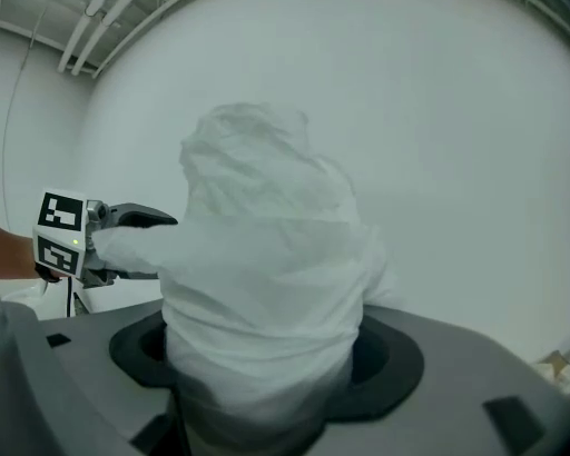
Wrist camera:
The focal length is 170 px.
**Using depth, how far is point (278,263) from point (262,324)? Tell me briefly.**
Looks like 2.6 centimetres.

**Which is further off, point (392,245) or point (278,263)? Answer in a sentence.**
Point (392,245) lies farther out.

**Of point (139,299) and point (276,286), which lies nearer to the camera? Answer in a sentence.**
Point (276,286) is nearer.

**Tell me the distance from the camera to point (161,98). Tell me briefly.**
About 43.9 centimetres from the camera.

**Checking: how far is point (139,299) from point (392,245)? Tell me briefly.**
About 92.0 centimetres, straight-line.

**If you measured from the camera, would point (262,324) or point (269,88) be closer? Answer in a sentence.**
Point (262,324) is closer.

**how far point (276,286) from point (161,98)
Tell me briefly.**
Approximately 79.8 centimetres.

